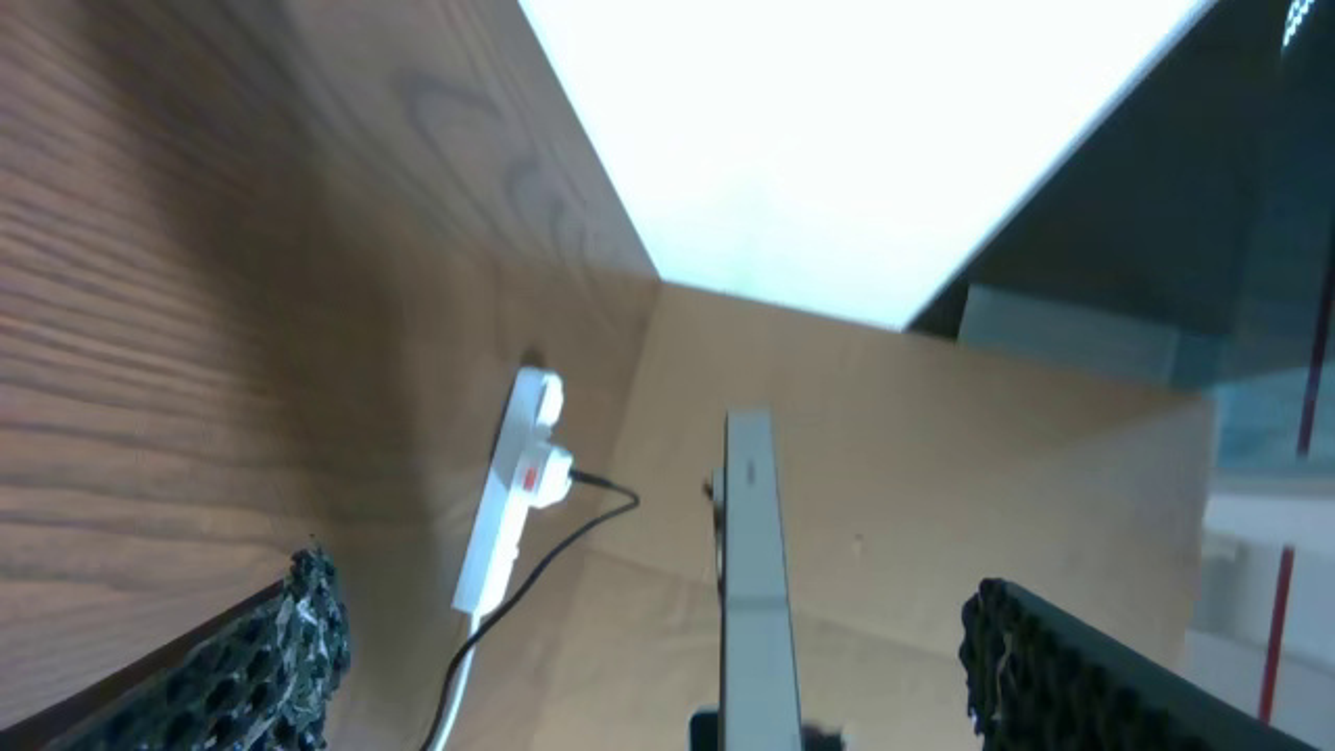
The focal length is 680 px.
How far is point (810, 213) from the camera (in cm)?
65.2
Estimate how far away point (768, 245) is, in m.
0.768
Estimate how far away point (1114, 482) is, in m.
0.878
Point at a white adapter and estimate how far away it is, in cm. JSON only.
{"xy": [530, 462], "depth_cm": 54.9}
